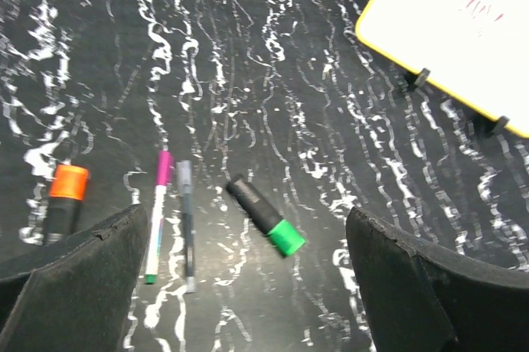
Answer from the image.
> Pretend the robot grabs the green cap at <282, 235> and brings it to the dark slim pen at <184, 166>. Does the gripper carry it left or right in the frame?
left
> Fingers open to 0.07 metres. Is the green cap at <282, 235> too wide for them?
nope
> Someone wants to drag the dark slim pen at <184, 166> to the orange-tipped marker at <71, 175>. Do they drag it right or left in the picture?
left
